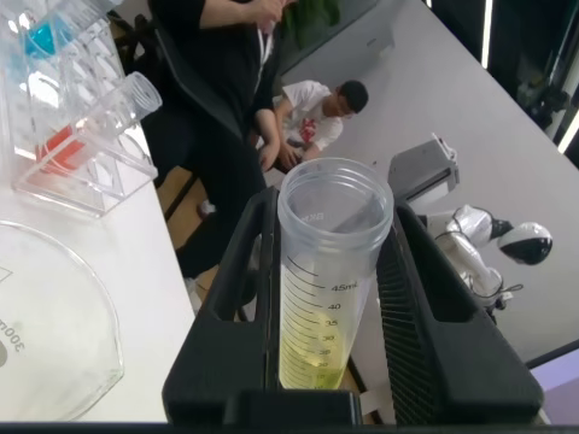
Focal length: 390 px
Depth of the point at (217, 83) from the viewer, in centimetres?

129.4 centimetres

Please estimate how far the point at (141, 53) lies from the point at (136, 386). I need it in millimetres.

1199 millimetres

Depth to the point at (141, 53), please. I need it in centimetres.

123.9 centimetres

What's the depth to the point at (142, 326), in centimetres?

32.9 centimetres

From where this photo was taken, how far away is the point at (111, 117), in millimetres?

299 millimetres

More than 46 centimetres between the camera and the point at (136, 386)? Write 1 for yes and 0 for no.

0

